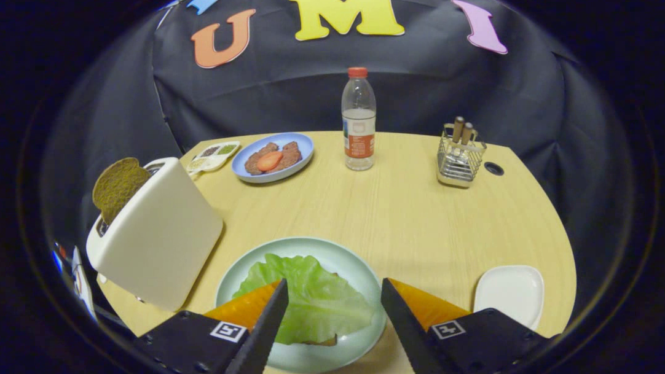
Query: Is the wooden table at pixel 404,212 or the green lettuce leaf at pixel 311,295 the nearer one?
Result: green lettuce leaf
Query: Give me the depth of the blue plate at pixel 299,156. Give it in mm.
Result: 463
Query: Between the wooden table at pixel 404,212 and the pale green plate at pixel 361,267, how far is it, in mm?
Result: 145
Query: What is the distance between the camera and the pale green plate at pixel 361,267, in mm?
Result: 214
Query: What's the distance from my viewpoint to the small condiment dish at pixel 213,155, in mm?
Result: 529
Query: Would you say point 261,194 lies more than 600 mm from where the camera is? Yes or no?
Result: No.
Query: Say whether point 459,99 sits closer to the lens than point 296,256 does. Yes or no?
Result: No.
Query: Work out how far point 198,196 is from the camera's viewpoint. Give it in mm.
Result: 249
